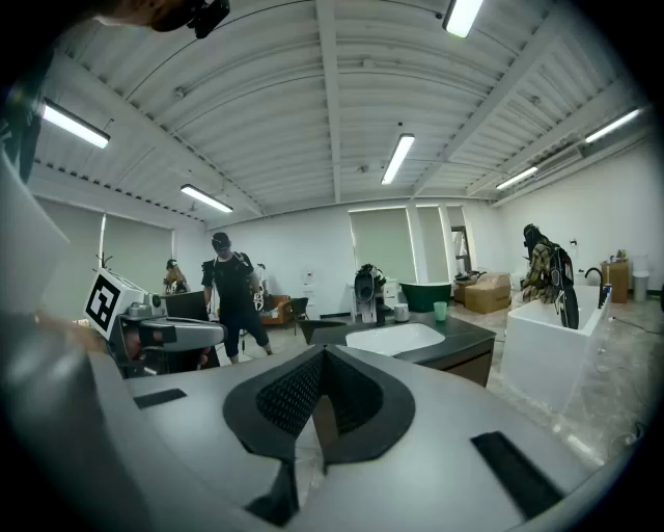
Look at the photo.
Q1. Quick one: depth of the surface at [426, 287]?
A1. about 293 cm

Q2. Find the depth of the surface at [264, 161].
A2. about 206 cm

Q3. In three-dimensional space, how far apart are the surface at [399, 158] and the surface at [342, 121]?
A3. about 94 cm

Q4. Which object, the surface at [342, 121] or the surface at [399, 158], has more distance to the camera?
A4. the surface at [399, 158]

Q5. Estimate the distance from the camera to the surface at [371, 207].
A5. about 378 cm

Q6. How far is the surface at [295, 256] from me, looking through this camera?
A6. about 372 cm

